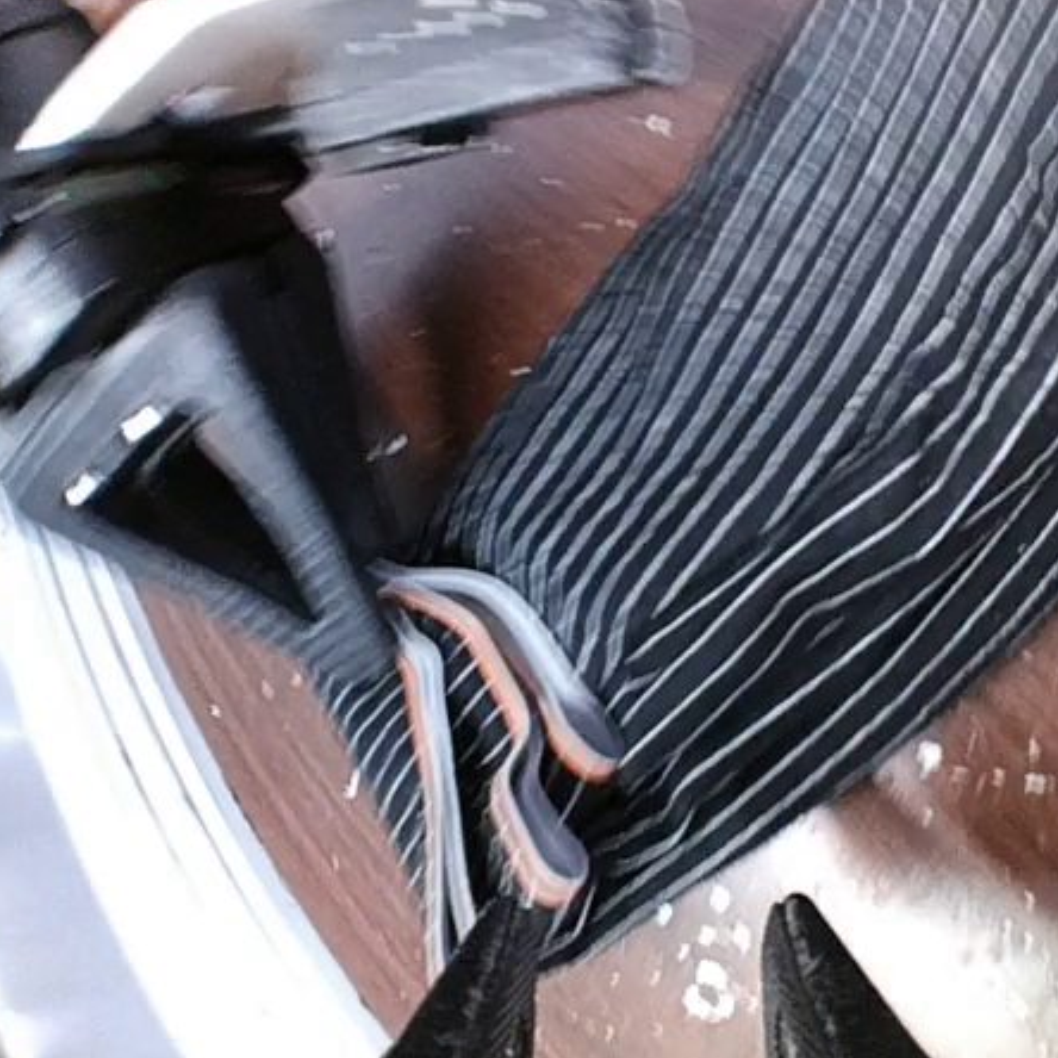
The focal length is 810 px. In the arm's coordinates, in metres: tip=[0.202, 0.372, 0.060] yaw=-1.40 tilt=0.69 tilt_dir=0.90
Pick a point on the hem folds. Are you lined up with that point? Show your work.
Hem folds: pixel (515, 720)
Going straight down, the gripper lands at: (771, 834)
Offset right in the picture ≈ -0.047 m
Offset up in the picture ≈ 0.019 m
Picture right, in the arm's axes = (cos(yaw), sin(yaw)) = (cos(-1.40), sin(-1.40)) = (0.170, -0.985)
Picture up, in the arm's axes = (-sin(yaw), cos(yaw)) = (0.985, 0.170)
Move = offset right · picture right + offset up · picture up = -0.047 · (0.170, -0.985) + 0.019 · (0.985, 0.170) = (0.011, 0.050) m
Target = tip + move = (0.202, 0.372) + (0.011, 0.050) = (0.213, 0.422) m
Distance to move = √(0.011² + 0.050²) = 0.051 m
Lined up (within 0.02 m)? 0.051 ≥ 0.02, so no
